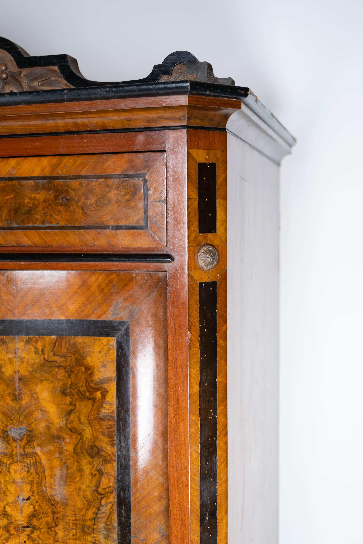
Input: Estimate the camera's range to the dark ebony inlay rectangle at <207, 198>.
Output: Approx. 103.9 cm
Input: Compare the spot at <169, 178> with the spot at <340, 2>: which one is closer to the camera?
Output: The spot at <169, 178>
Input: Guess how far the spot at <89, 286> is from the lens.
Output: Approx. 107.2 cm
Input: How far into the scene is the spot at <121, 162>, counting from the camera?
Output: Approx. 104.2 cm
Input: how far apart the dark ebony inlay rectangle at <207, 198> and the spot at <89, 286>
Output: Approx. 22.9 cm
